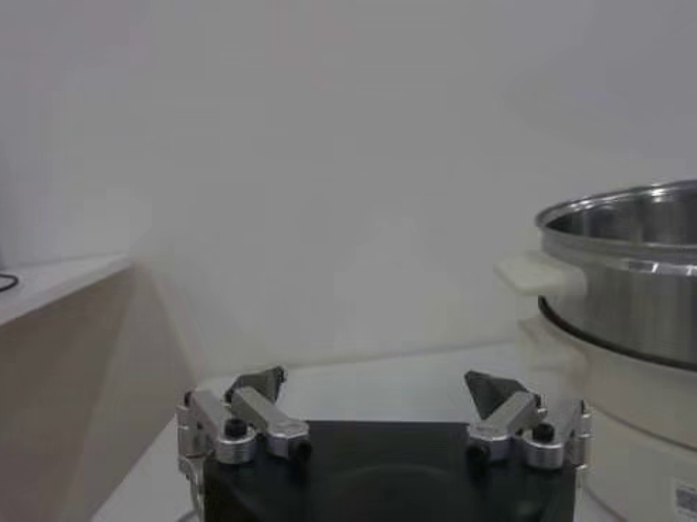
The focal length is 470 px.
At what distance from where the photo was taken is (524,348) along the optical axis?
35.8 centimetres

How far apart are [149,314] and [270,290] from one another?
19.4cm

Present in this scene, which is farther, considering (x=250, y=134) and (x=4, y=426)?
(x=4, y=426)

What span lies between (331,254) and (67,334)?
441 mm

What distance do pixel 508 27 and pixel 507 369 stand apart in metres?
0.432

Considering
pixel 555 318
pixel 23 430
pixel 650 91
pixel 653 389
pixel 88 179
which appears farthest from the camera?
pixel 23 430

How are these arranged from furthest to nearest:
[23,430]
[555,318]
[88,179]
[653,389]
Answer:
1. [23,430]
2. [88,179]
3. [555,318]
4. [653,389]

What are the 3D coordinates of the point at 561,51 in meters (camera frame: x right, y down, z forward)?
(0.271, -0.266, 0.591)

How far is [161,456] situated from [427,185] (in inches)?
18.78

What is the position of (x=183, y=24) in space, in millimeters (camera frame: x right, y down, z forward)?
(-220, -316, 632)

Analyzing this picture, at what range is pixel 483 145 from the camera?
24.41 inches

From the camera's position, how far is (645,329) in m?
0.278

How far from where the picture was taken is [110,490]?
78.1 centimetres

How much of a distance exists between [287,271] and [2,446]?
591 mm

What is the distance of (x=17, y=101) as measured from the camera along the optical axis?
677 mm

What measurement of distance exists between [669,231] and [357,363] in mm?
404

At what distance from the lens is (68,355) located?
2.436 feet

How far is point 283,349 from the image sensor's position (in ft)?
2.290

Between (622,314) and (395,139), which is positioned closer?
(622,314)

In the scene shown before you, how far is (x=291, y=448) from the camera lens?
0.144 metres

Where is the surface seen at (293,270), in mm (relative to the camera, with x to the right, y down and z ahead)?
(-79, 13, 676)

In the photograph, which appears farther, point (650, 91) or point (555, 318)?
point (650, 91)

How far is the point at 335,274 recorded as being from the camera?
0.670 metres
